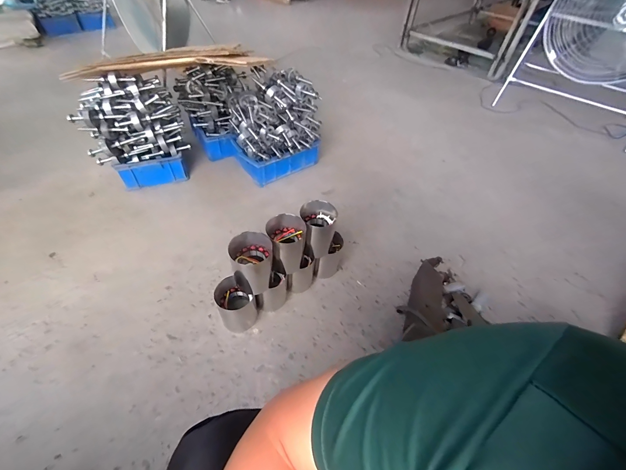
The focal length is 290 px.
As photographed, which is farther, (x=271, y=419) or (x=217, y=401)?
(x=217, y=401)

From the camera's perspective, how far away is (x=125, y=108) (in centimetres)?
113.2

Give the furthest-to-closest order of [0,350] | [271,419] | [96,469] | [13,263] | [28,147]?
[28,147]
[13,263]
[0,350]
[96,469]
[271,419]

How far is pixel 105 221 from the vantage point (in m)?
1.20

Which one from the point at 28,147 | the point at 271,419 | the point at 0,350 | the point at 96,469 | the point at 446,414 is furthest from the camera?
the point at 28,147

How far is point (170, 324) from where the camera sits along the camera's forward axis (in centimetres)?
95.2

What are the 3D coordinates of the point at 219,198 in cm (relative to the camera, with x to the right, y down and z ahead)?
(-45.1, -17.7, 136.8)

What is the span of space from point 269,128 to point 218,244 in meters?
0.56

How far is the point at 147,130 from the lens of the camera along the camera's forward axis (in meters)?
1.18

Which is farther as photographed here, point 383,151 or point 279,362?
point 383,151

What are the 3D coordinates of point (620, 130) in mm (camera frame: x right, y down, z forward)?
(2119, -723, 1969)

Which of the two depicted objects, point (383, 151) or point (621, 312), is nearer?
point (621, 312)

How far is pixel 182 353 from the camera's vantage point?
89.4cm

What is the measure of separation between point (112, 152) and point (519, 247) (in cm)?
179.3

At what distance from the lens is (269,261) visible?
0.82 metres

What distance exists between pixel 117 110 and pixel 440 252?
1.49 metres

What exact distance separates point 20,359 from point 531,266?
1.82 meters

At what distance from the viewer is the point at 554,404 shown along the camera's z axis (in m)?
0.14

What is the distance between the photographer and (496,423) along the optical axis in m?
0.15

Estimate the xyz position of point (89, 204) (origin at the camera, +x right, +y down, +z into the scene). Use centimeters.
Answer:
(-98.3, -13.4, 124.0)

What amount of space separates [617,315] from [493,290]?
45.9 centimetres

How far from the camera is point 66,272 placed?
1.03 meters

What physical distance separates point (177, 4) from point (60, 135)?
3.043 ft
